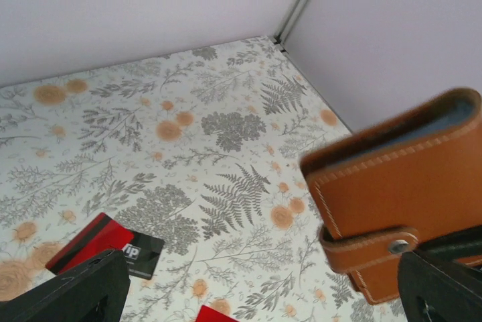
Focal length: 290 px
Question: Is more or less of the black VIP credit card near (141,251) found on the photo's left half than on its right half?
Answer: More.

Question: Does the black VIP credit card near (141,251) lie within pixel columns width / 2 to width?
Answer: No.

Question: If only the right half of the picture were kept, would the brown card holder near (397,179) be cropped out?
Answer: No.

